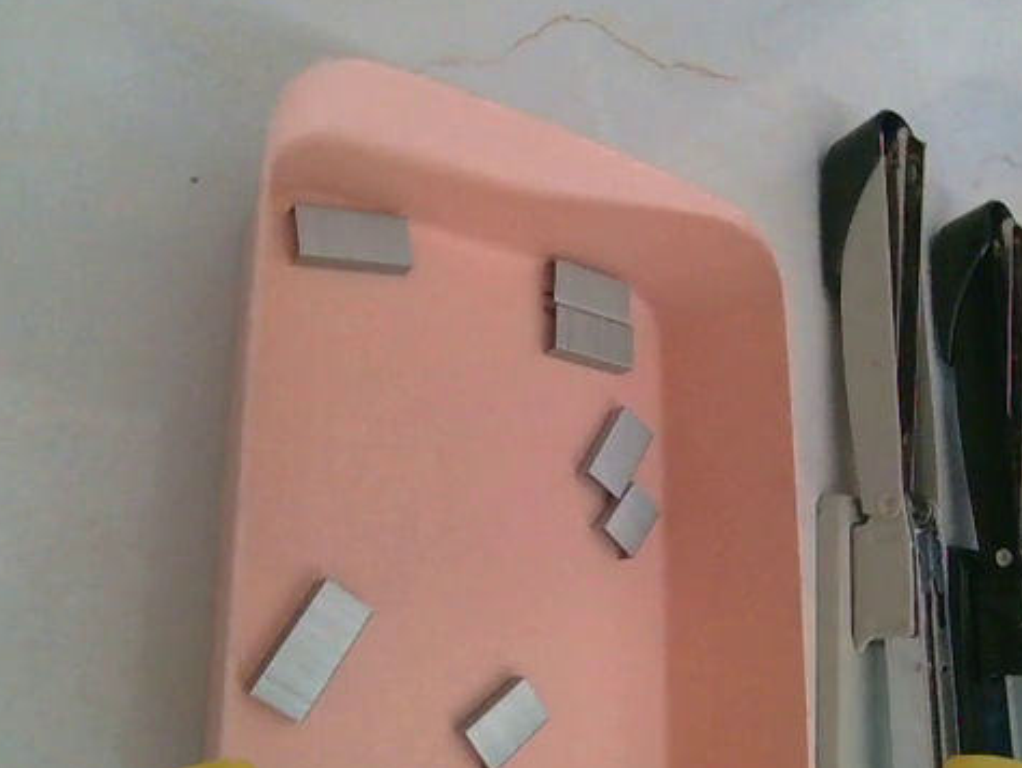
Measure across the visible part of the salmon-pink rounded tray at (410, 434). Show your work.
Real size ≈ 12.9 cm
Edges: (227, 532), (796, 532)
Apparent size = 796 - 227 = 569 px
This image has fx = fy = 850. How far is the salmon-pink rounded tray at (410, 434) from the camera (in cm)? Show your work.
Depth = focal length × real size / apparent size = 850 × 12.9 / 569 = 19.3 cm
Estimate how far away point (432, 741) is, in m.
0.189
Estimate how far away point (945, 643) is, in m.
0.264
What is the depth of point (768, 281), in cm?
21.9
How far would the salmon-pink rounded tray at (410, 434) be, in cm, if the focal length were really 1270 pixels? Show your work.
Depth = focal length × real size / apparent size = 1270 × 12.9 / 569 = 28.8 cm
